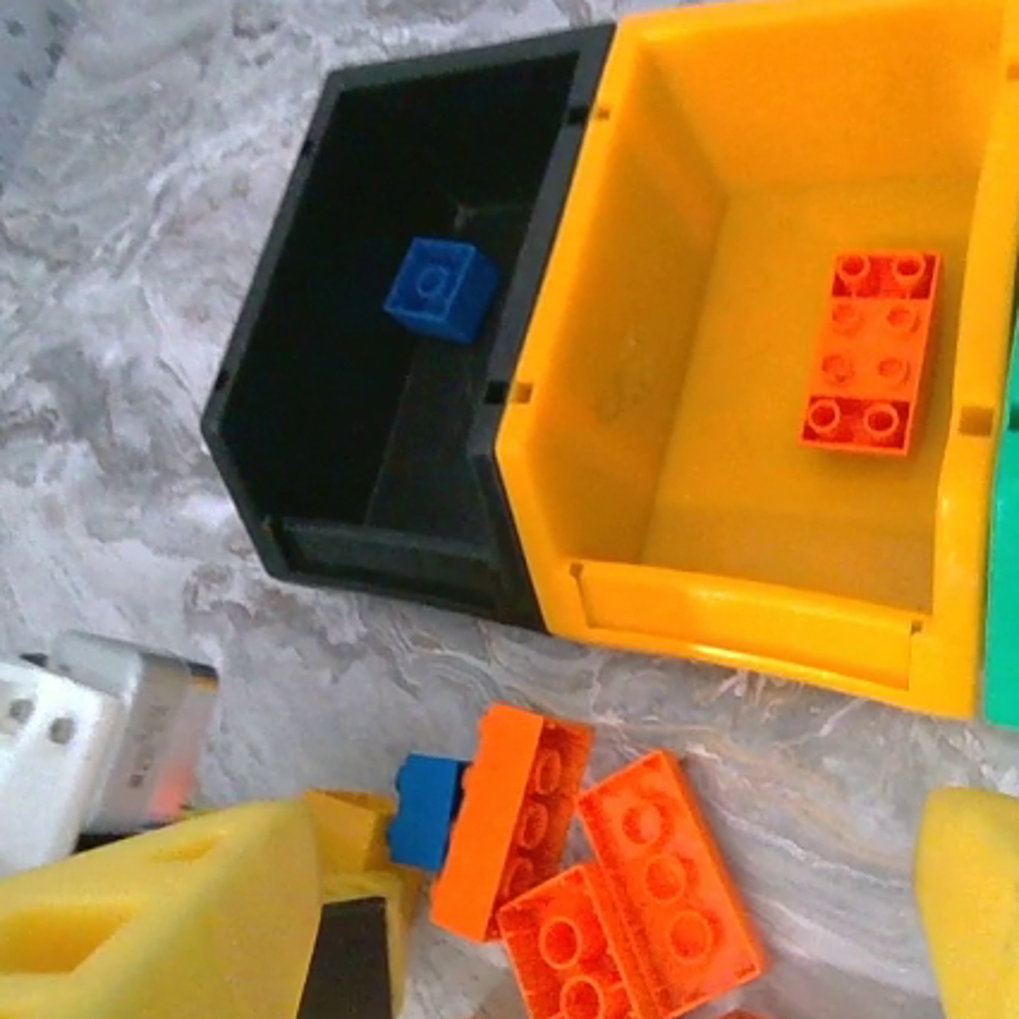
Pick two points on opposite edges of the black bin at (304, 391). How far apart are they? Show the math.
Real size: about 18.3 cm
Edges: (362, 593), (429, 56)
Apparent size = sqrt((429 - 362)^2 + (593 - 56)^2) = 541 px
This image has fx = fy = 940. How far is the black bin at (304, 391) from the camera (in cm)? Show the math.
Distance from the camera = focal length * real size / apparent size = 940 * 18.3 / 541 = 31.8 cm
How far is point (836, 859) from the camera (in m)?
0.251
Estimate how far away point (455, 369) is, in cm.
36.6
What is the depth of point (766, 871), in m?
0.258
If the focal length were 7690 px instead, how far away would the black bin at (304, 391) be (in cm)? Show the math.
Distance from the camera = focal length * real size / apparent size = 7690 * 18.3 / 541 = 260.1 cm
